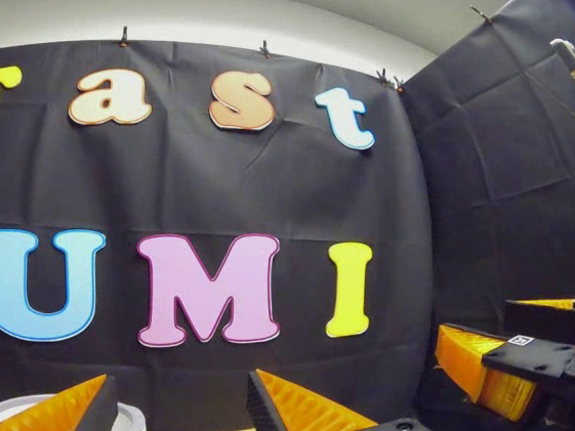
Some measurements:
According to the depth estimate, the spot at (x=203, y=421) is 558 millimetres from the camera.
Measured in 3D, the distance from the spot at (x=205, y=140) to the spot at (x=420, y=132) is 748 millimetres.
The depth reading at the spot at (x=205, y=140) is 711 millimetres.
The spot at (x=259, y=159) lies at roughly 757 millimetres from the camera.
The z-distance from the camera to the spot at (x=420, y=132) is 1044 millimetres.
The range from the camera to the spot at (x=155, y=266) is 575 millimetres.
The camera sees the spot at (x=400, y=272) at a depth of 842 millimetres.
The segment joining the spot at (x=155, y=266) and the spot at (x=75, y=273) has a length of 159 millimetres.
